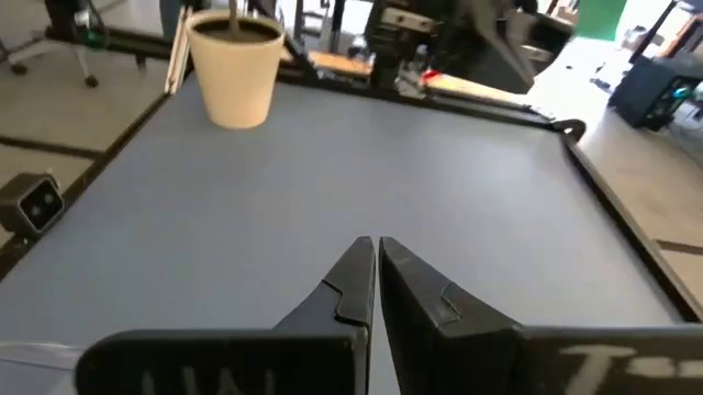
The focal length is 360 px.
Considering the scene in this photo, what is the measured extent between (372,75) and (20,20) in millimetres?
2797

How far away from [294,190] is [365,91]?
1.048 feet

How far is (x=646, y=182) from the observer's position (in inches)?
95.06

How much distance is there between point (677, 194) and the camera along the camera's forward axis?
2.364m

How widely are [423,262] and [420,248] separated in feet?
1.167

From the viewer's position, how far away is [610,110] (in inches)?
131.23

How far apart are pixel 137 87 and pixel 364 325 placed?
8.328ft

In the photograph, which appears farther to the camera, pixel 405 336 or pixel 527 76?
pixel 527 76

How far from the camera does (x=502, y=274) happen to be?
0.429 metres

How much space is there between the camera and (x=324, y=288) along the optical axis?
0.241 feet

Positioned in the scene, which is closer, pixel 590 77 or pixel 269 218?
pixel 269 218

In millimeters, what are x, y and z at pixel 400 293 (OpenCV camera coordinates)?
(11, 22, 82)

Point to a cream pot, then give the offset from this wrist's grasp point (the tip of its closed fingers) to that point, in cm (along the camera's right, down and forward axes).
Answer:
[233, 66], offset (-16.6, -19.5, 37.0)

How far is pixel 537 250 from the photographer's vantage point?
0.470m

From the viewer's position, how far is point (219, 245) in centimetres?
38.3

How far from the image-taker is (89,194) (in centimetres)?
39.9

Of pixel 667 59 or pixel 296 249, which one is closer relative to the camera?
pixel 296 249

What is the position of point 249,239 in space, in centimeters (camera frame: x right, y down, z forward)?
(-11.0, 4.5, 39.6)
